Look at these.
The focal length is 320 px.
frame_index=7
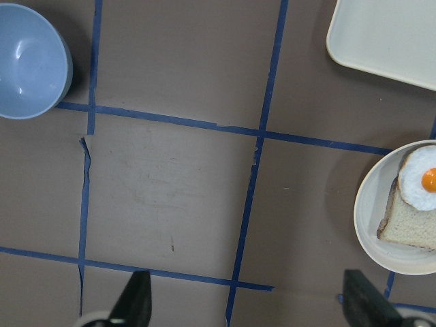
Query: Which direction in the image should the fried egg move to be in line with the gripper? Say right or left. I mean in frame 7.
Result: left
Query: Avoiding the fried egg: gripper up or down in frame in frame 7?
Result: down
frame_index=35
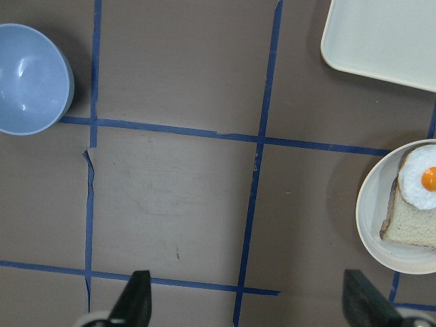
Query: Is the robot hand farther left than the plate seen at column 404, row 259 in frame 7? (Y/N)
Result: Y
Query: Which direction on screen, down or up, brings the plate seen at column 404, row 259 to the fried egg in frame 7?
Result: up
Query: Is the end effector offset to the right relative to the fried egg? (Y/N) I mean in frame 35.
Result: N
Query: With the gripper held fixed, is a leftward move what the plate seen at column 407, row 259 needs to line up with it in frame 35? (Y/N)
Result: Y
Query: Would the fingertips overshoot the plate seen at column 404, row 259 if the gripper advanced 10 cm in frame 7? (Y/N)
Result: N
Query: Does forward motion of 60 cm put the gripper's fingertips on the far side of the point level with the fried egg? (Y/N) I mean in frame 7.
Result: Y
